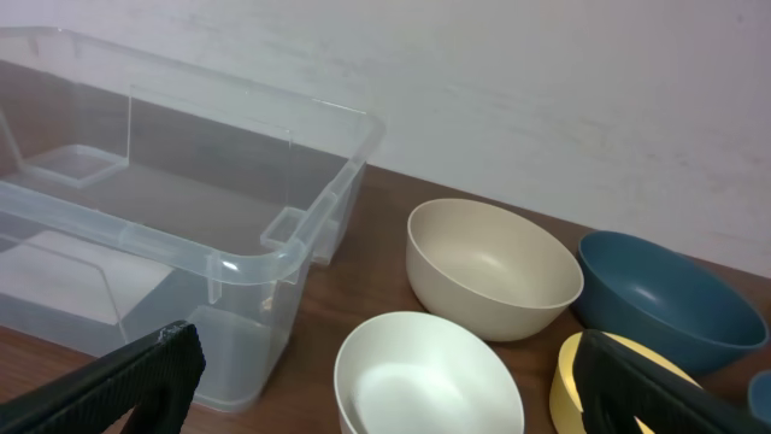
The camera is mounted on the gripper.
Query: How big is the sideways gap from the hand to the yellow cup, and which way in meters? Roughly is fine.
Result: 0.13 m right
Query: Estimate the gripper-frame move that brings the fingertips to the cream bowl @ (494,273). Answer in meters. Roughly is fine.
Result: 0.12 m right, 0.16 m down, 0.29 m forward
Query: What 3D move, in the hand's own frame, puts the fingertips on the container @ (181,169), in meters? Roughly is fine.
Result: 0.24 m left, 0.07 m down, 0.37 m forward
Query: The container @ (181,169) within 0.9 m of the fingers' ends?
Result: yes
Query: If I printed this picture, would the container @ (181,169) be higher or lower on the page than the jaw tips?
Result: higher
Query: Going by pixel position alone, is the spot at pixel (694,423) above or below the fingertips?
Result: below
